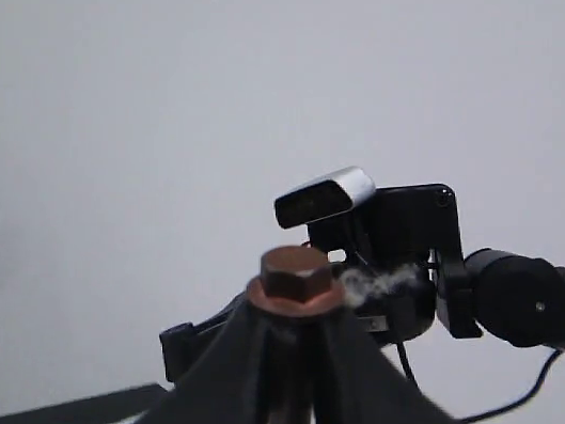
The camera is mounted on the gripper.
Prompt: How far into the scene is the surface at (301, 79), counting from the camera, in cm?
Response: It's roughly 70 cm from the lens.

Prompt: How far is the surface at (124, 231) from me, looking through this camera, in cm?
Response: Maybe 75 cm.

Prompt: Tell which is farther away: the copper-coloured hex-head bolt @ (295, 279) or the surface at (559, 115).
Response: The farther one is the surface at (559, 115).

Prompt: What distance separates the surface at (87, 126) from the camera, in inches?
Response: 30 in from the camera.

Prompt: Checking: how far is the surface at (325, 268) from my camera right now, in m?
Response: That's 0.10 m.

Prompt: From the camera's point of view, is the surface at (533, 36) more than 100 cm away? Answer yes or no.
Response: no

